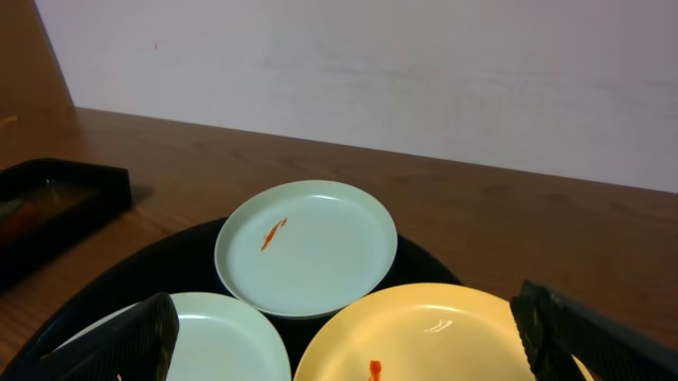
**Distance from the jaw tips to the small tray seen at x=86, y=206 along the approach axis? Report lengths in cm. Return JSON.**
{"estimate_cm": 28.9}

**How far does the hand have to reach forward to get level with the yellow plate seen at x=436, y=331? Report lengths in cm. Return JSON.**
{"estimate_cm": 12.7}

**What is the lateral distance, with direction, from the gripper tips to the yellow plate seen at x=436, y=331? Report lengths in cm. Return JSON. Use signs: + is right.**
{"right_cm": 7.9}

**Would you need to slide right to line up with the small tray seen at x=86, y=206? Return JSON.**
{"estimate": false}

